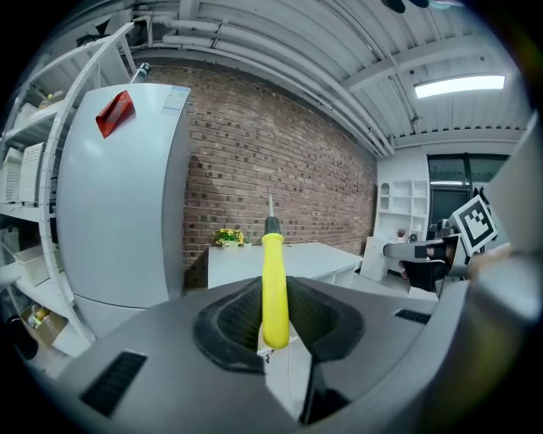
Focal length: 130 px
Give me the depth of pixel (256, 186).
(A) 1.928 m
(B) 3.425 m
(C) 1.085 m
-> (C)
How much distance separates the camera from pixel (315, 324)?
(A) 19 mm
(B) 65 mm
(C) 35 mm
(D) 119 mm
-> (B)
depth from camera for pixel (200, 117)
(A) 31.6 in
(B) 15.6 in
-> (A)
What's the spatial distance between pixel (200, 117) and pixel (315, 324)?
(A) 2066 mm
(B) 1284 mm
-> (B)
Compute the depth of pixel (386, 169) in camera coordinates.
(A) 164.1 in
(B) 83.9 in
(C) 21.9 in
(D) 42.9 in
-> (B)
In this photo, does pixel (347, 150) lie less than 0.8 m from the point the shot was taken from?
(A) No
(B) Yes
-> (A)
